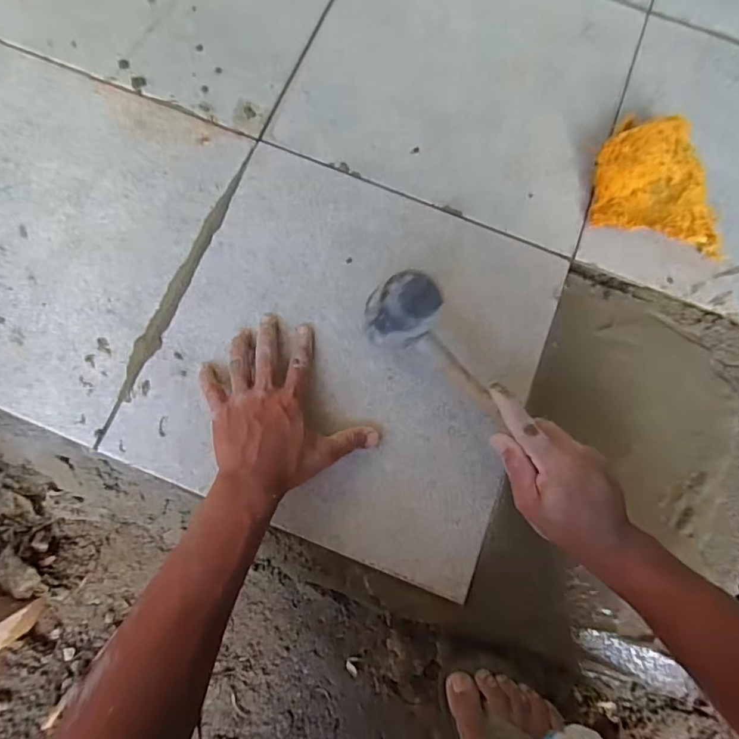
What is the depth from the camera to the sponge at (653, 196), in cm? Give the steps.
Edges: (678, 115), (678, 241)
Actual size across the view ≈ 14.6 cm
Size in pixels = 241 - 115 = 126 px
Focal length ≈ 470 px
Depth = focal length * actual size / size in pixels = 470 * 14.6 / 126 = 54.5 cm
